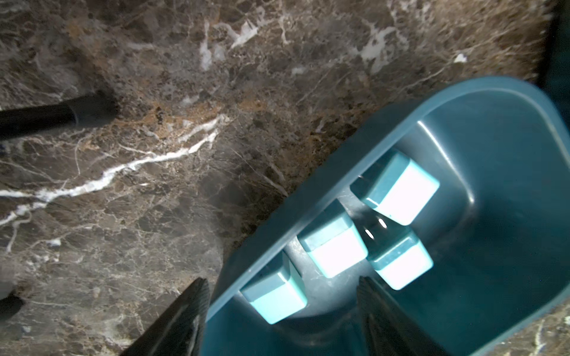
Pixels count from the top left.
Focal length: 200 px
Q1. Looking through the gripper camera, what's the vertical distance between the gripper's aim line and the teal bin seen at 484,135? In mm, please.
A1. I'd say 51 millimetres up.

Q2. Could you tell me how far to the left or right the teal bin seen at 484,135 is from the fingers? In mm, please.
A2. 132 millimetres right, more or less.

Q3. Would a 100 millimetres advance of the TCP along its approach vector fall short of the teal bin seen at 484,135? Write 1 for yes and 0 for no.
A3. 0

